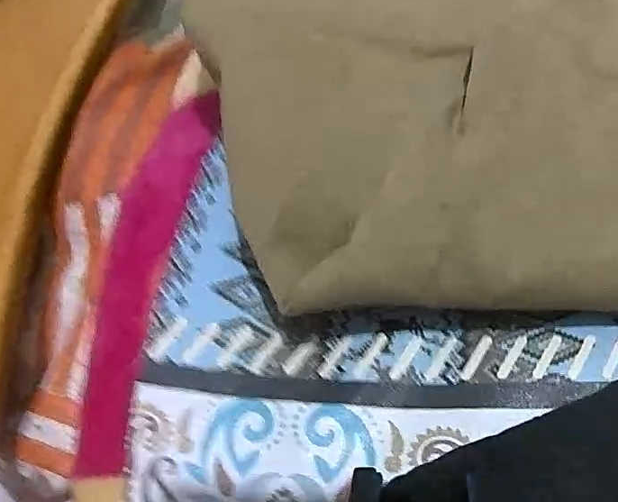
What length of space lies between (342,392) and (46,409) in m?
0.174

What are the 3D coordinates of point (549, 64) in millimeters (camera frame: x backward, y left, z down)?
(-160, -73, -63)

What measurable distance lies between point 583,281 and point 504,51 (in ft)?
0.264

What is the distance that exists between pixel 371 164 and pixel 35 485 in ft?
0.686

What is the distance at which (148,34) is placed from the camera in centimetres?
41.6

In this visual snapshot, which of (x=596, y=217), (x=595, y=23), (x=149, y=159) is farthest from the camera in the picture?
(x=149, y=159)

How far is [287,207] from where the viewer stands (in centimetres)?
15.0

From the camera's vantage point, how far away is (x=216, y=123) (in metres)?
0.218

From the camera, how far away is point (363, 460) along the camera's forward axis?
136 millimetres

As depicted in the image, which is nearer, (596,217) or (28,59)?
(596,217)

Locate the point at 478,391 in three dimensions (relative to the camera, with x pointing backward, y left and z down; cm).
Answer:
(-14.1, -4.6, 3.8)

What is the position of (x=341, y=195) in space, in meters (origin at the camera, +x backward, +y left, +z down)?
(-0.149, -0.009, -0.015)

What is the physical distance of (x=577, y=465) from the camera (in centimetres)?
11.2

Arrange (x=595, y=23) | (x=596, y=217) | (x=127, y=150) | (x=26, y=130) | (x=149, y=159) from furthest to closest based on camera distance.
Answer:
1. (x=127, y=150)
2. (x=26, y=130)
3. (x=149, y=159)
4. (x=595, y=23)
5. (x=596, y=217)

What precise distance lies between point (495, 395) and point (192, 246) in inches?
4.13

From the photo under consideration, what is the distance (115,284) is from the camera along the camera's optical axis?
178 mm

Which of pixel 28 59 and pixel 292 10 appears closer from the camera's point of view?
pixel 292 10

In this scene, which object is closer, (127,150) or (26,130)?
(26,130)

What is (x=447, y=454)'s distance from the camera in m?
0.123

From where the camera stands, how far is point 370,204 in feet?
0.481

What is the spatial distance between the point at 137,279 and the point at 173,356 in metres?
0.032

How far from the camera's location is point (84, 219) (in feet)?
0.969

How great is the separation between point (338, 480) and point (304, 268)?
0.056m
